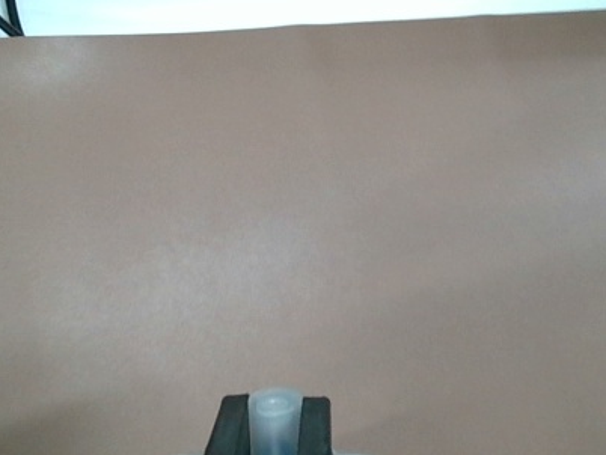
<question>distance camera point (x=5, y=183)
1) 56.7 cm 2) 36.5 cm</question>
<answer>2</answer>
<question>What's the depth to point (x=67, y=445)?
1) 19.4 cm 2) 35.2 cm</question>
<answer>2</answer>
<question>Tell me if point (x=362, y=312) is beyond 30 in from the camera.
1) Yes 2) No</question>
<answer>2</answer>
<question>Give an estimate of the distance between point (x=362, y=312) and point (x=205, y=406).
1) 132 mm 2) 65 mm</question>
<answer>1</answer>
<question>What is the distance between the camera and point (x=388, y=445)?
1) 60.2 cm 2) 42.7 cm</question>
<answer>2</answer>
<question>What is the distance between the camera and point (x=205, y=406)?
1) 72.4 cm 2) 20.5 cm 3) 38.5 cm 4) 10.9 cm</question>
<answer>3</answer>
